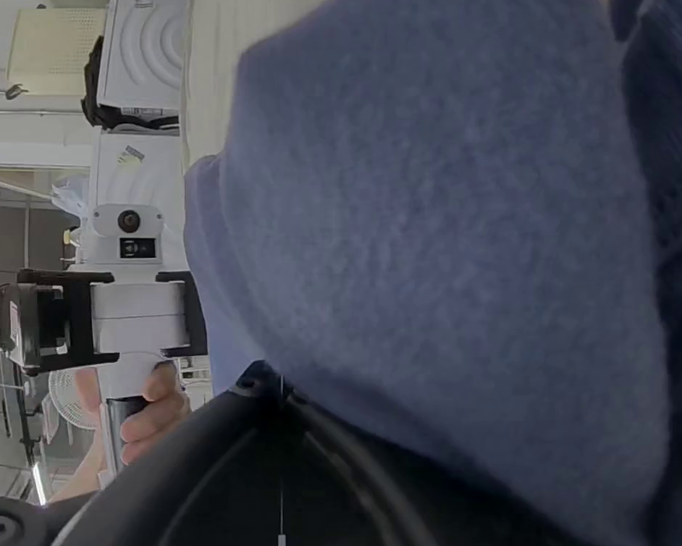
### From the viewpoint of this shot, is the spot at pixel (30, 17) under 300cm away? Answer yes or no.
Yes.

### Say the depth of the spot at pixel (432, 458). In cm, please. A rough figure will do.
The spot at pixel (432, 458) sits about 8cm away.

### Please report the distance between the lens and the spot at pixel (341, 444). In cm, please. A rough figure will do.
8cm or so.

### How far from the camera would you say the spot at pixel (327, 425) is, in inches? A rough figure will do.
Maybe 3in.

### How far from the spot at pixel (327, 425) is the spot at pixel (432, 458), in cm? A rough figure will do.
Just about 2cm.

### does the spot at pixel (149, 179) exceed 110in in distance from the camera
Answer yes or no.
No.

